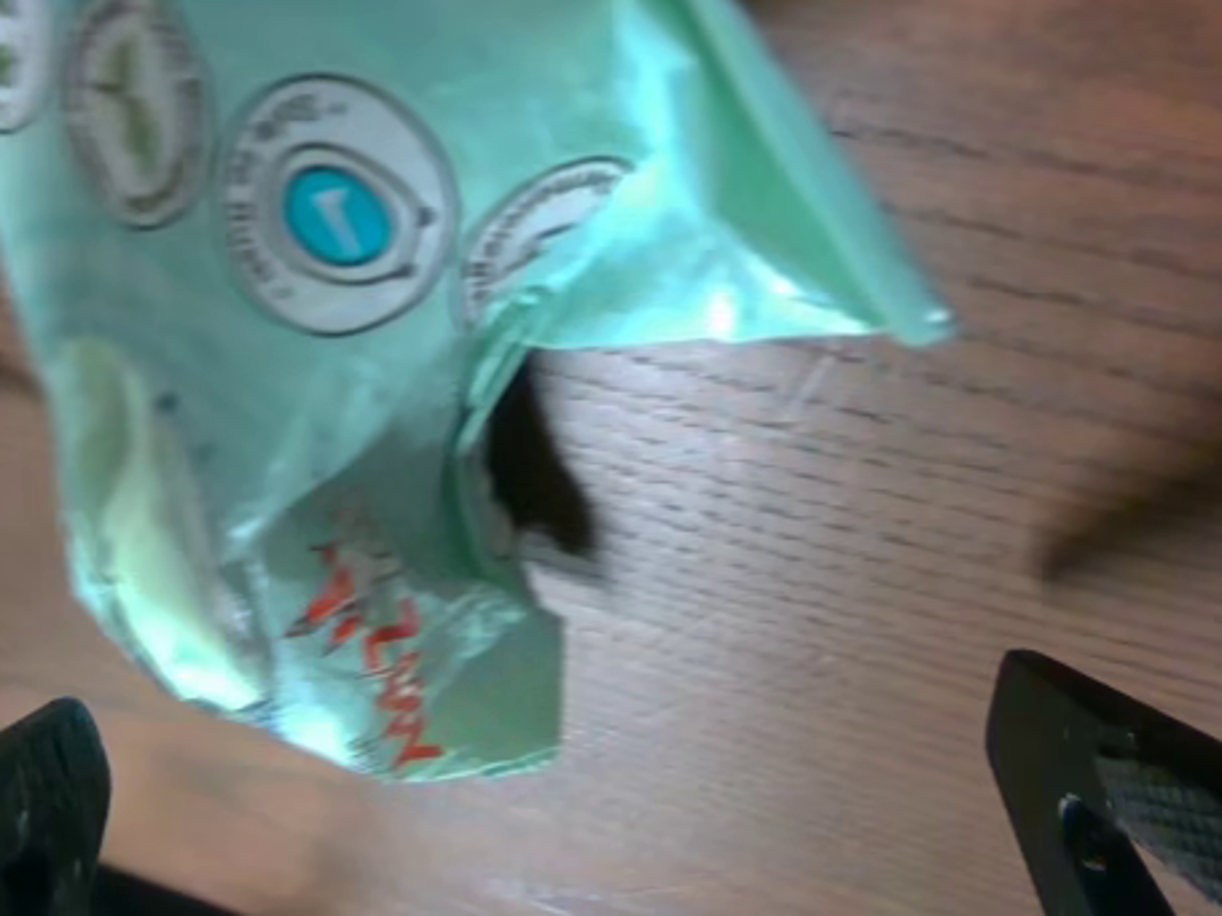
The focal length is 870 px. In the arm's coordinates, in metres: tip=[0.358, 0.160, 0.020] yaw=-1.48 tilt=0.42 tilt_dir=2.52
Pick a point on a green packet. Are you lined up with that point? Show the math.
Green packet: at (361, 167)
Going straight down, the gripper lands at: (584, 534)
Gap right in the image ≈ -0.008 m
Gap up in the image ≈ 0.067 m
Image right, in the arm's axes = (cos(yaw), sin(yaw)) = (cos(-1.48), sin(-1.48)) = (0.091, -0.996)
Image up, in the arm's axes = (-sin(yaw), cos(yaw)) = (0.996, 0.091)
Move = gap right × image right + gap up × image up = -0.008 × (0.091, -0.996) + 0.067 × (0.996, 0.091) = (0.066, 0.014) m
Goal = tip + move = (0.358, 0.160) + (0.066, 0.014) = (0.424, 0.174) m
Length of the move = √(0.066² + 0.014²) = 0.067 m
Lined up (within 0.02 m)? 0.067 ≥ 0.02, so no
